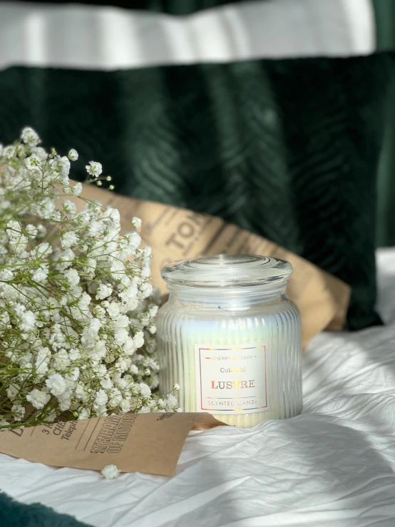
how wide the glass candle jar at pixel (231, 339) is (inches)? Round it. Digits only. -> 4
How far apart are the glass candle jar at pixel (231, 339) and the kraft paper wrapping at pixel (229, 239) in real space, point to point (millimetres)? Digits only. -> 204
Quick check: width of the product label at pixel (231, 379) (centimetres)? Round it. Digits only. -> 5
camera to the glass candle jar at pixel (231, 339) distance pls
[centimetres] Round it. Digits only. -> 65
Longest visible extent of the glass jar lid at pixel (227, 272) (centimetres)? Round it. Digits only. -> 9
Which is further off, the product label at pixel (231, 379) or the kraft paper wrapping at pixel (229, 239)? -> kraft paper wrapping
